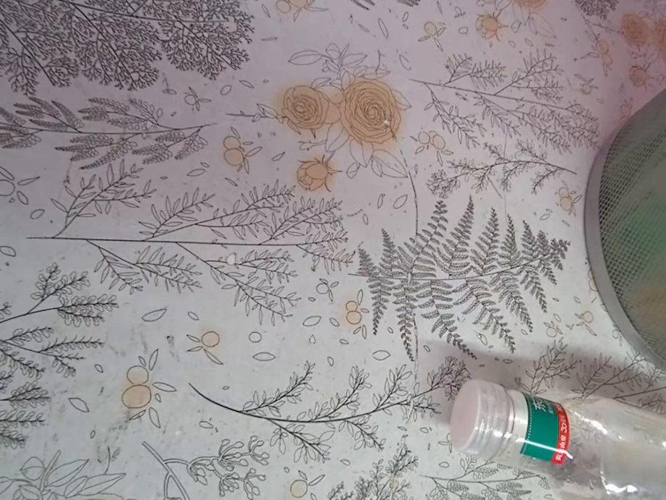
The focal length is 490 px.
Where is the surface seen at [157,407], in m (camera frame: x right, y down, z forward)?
(-0.084, 0.075, 0.265)

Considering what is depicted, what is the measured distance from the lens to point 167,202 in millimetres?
287

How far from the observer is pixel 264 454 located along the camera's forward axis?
0.267 metres

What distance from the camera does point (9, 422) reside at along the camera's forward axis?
0.257 meters

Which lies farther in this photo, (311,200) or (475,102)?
(475,102)

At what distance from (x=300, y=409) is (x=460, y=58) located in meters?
0.239

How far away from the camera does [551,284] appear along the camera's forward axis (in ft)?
1.021

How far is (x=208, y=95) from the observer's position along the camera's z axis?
11.91 inches

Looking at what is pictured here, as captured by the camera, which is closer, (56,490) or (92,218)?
(56,490)

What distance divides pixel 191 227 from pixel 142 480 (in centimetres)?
12.1

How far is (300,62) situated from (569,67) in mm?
201

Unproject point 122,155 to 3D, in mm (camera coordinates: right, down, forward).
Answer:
(-105, -45, 289)

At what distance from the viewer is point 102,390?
0.868 feet

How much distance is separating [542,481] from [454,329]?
0.359ft

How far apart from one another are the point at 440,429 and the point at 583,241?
0.534 ft

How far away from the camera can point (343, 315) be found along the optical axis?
0.942 feet

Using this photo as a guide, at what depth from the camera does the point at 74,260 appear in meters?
0.275

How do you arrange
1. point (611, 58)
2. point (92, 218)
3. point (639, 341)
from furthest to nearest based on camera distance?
point (611, 58) → point (639, 341) → point (92, 218)

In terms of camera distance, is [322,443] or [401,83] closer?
[322,443]

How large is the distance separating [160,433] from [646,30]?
443mm

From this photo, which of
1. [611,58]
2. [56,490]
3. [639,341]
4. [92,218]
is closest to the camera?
[56,490]

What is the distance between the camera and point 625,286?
0.290 metres

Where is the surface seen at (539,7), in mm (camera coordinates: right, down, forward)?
(157, -172, 355)
